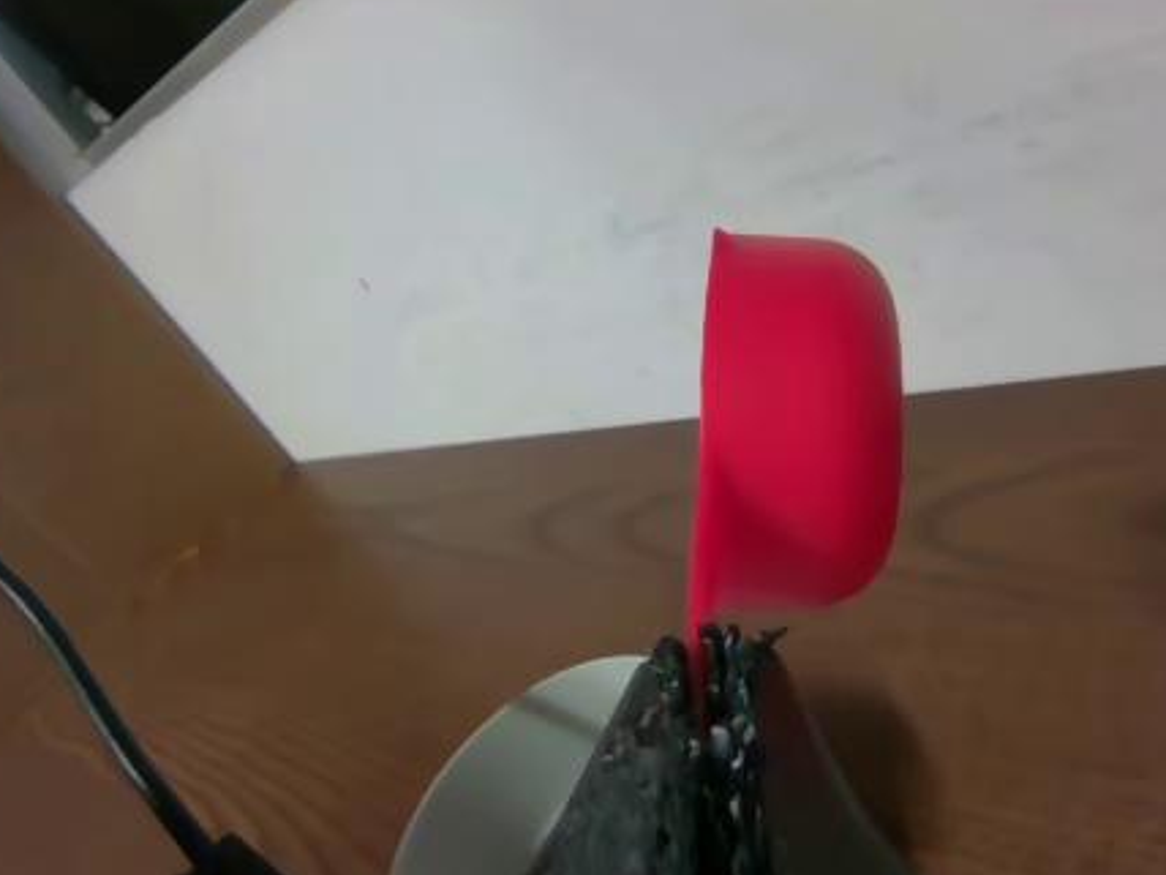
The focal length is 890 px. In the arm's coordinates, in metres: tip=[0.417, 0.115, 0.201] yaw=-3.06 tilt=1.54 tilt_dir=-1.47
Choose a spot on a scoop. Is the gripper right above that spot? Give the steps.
Scoop: pixel (796, 434)
Going straight down, the gripper lands: below the image
Gap right in the image ≈ 0.023 m
Gap up in the image ≈ 0.015 m
Image right, in the arm's axes = (cos(yaw), sin(yaw)) = (cos(-3.06), sin(-3.06)) = (-0.997, -0.082)
Image up, in the arm's axes = (-sin(yaw), cos(yaw)) = (0.082, -0.997)
Move = gap right · image right + gap up · image up = 0.023 · (-0.997, -0.082) + 0.015 · (0.082, -0.997) = (-0.022, -0.017) m
Goal = tip + move = (0.417, 0.115) + (-0.022, -0.017) = (0.395, 0.098) m
Distance to move = √((-0.022)² + (-0.017)²) = 0.028 m
Lined up (within 0.02 m)? 0.028 ≥ 0.02, so no
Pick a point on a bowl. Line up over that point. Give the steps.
Bowl: pixel (497, 775)
Going straight down, the gripper lands: below the image
Gap right in the image ≈ -0.145 m
Gap up in the image ≈ 0.155 m
Image right, in the arm's axes = (cos(yaw), sin(yaw)) = (cos(-3.06), sin(-3.06)) = (-0.997, -0.082)
Image up, in the arm's axes = (-sin(yaw), cos(yaw)) = (0.082, -0.997)
Move = gap right · image right + gap up · image up = -0.145 · (-0.997, -0.082) + 0.155 · (0.082, -0.997) = (0.157, -0.143) m
Goal = tip + move = (0.417, 0.115) + (0.157, -0.143) = (0.574, -0.028) m
Distance to move = √(0.157² + (-0.143)²) = 0.212 m
Lined up already (within 0.02 m)? 0.212 ≥ 0.02, so no
